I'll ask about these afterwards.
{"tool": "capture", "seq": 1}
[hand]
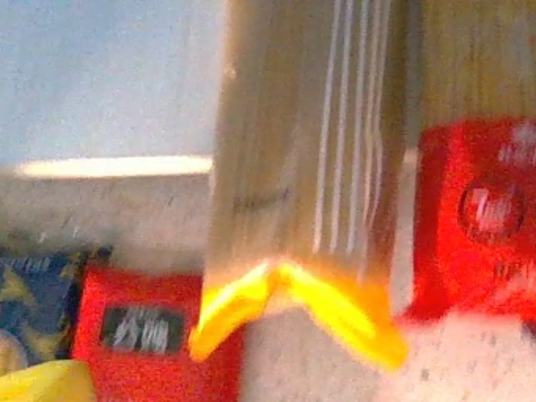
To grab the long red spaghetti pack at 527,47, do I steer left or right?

right

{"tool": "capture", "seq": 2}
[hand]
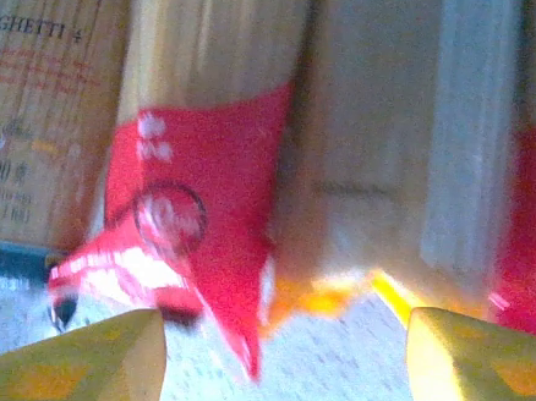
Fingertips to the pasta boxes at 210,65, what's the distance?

9.1 cm

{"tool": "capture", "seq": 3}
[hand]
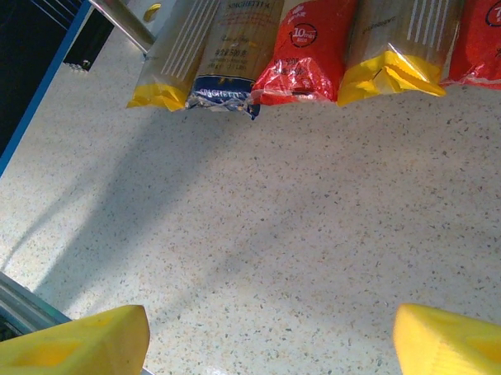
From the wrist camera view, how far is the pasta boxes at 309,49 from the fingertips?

21.3 cm

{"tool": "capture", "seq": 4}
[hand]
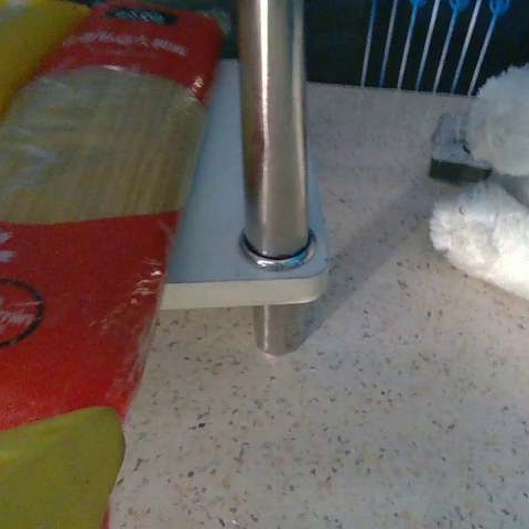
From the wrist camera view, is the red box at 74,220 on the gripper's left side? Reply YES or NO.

YES

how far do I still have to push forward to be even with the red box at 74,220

5.8 cm

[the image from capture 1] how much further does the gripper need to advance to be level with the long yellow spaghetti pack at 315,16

16.8 cm

